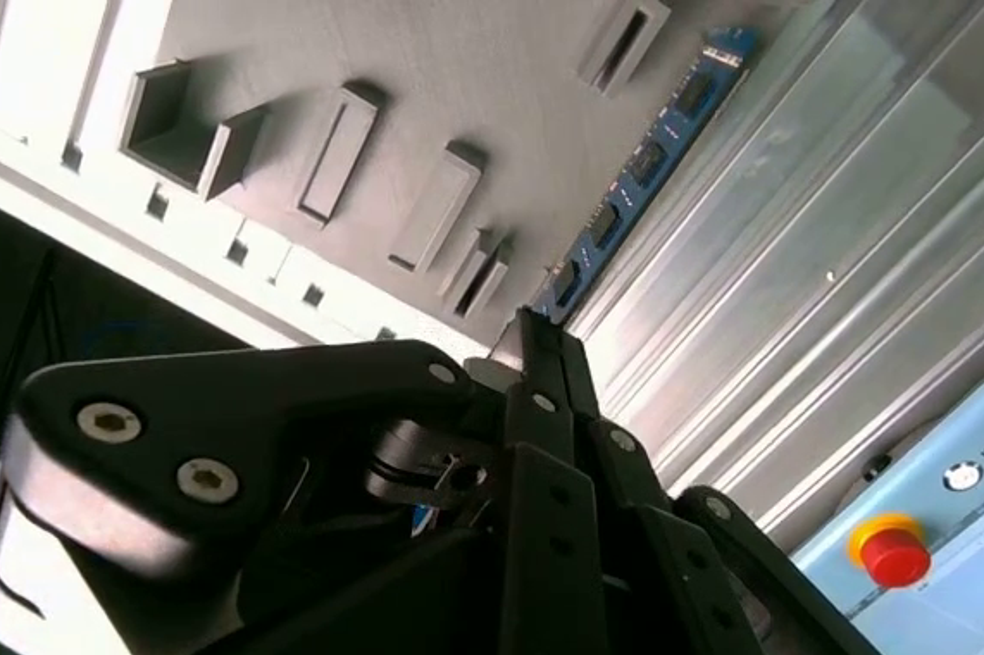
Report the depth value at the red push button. 0.327 m.
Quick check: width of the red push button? 0.027 m.
